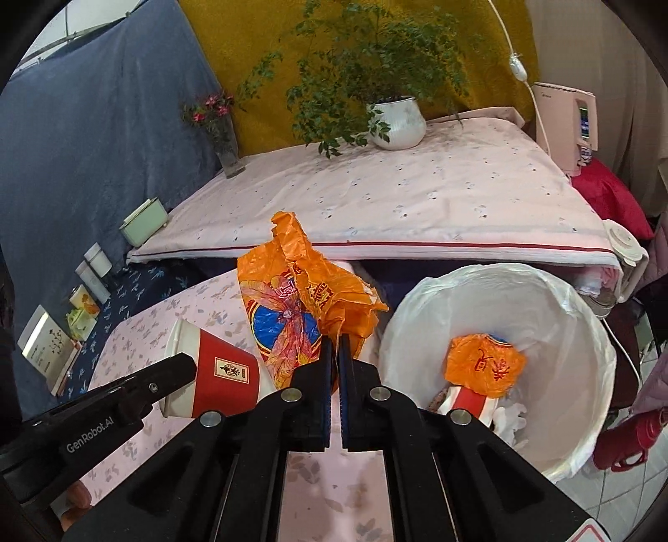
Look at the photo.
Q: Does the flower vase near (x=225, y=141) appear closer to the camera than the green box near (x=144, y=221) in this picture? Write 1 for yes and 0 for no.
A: 0
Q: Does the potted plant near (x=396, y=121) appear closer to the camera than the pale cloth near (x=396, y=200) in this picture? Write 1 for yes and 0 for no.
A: 0
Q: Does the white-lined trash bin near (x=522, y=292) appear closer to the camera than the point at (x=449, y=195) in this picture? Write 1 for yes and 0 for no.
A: 1
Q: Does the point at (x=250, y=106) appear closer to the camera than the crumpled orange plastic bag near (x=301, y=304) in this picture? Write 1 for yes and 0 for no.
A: 0
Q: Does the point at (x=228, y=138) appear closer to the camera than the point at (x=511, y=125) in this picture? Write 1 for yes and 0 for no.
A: 0
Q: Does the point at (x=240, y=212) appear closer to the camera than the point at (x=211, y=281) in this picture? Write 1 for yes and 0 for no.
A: 0
